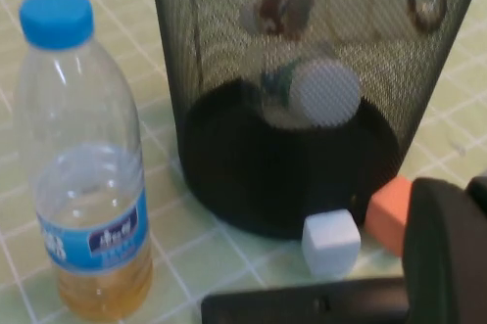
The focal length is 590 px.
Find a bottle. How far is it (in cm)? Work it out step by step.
Position in the image: (76, 120)
Edges: (22, 163), (139, 145)
Span in the image = √((139 - 22)² + (163 - 145)²) = 118 px
Physical span ≈ 6.1 cm
Depth = focal length × physical span / span in the image = 590 × 6.1 / 118 = 30.5 cm
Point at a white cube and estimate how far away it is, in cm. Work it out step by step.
Position in the image: (331, 236)
Edges: (331, 211), (331, 274)
Span in the image = 274 - 211 = 63 px
Physical span ≈ 4.3 cm
Depth = focal length × physical span / span in the image = 590 × 4.3 / 63 = 40.3 cm
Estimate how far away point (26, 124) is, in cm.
28.8
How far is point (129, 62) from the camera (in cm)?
61.1
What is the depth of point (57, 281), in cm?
38.3
